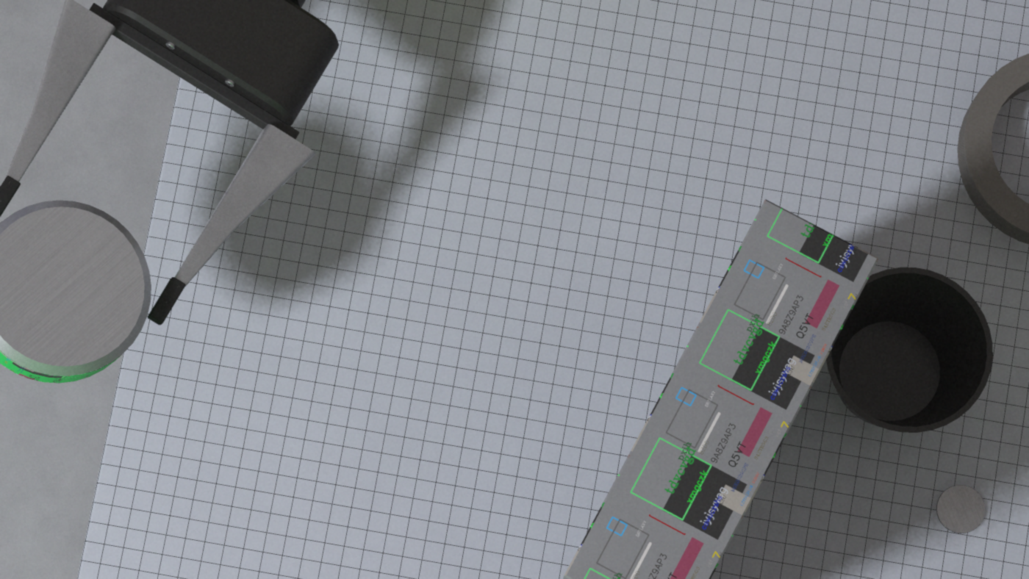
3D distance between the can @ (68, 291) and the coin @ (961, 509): 0.48 m
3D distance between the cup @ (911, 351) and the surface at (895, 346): 0.01 m
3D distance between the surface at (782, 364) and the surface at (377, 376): 0.34 m
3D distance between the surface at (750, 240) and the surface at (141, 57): 1.24 m
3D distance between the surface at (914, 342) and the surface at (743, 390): 0.31 m
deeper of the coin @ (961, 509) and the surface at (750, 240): the coin @ (961, 509)
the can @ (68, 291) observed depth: 1.29 m
